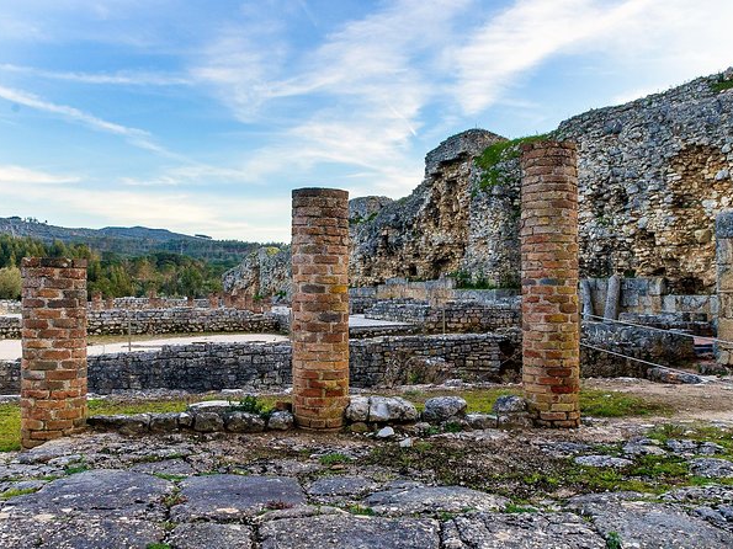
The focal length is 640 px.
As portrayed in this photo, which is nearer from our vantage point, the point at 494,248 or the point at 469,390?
the point at 469,390

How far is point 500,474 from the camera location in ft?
16.9

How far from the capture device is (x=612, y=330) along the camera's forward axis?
14.0 meters

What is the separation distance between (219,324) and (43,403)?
16.4 metres

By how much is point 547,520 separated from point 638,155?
2049cm

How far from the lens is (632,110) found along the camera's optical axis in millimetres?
22520

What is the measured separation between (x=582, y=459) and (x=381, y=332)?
11350 millimetres

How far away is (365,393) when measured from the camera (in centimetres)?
1013

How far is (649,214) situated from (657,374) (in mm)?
11199

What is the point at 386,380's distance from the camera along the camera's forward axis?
518 inches

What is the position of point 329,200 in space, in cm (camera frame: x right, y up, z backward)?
(-40, 80, -688)

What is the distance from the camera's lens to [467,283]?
29.3 metres

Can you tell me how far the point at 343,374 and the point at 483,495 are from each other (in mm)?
2678

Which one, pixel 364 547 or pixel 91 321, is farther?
pixel 91 321

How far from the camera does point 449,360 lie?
13.6m

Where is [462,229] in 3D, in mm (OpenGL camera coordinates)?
(4990, 2335, -33207)

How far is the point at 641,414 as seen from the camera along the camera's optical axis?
26.3 feet

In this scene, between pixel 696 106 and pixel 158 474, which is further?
pixel 696 106

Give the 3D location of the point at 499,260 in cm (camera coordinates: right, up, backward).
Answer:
(579, 62, -2785)

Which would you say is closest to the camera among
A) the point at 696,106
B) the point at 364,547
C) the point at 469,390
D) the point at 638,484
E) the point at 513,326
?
the point at 364,547

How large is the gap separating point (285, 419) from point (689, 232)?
701 inches

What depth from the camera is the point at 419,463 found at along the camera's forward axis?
5521 mm

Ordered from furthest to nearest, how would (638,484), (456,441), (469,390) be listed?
1. (469,390)
2. (456,441)
3. (638,484)
